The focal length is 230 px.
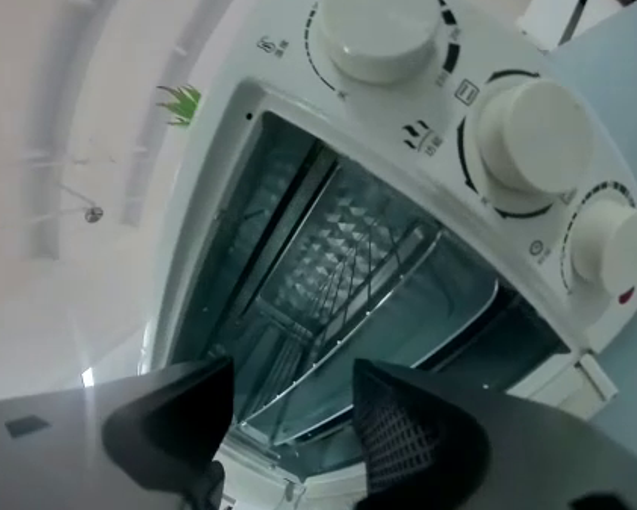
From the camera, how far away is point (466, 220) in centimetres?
7.9

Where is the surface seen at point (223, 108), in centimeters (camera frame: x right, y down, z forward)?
(-3.8, -6.0, 7.9)

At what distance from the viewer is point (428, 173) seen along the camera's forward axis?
75 millimetres

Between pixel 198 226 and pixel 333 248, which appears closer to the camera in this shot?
pixel 198 226

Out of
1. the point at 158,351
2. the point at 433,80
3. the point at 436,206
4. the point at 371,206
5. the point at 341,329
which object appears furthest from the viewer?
the point at 341,329

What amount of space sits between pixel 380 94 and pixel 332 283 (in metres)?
0.327

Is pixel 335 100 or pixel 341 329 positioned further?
pixel 341 329

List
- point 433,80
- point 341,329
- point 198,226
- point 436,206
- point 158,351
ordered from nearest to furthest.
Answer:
point 433,80 < point 436,206 < point 198,226 < point 158,351 < point 341,329

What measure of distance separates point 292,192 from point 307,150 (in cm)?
3.1

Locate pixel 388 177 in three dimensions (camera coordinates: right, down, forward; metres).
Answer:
(0.027, -0.029, 0.084)

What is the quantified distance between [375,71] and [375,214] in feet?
0.886

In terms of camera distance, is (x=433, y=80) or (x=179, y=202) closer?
(x=433, y=80)

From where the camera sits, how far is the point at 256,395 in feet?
0.926

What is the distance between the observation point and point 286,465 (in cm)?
22.4

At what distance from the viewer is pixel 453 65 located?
0.058 metres

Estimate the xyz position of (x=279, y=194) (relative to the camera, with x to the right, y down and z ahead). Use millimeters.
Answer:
(-27, -42, 152)

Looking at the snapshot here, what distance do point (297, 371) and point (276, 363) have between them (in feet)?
0.127

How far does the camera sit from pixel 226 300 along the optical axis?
20.0 centimetres

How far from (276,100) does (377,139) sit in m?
0.042

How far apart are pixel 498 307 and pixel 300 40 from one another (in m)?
0.203

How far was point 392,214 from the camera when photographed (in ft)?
1.039

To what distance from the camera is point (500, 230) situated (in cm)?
7.5

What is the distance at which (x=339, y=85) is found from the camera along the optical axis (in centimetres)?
6.8
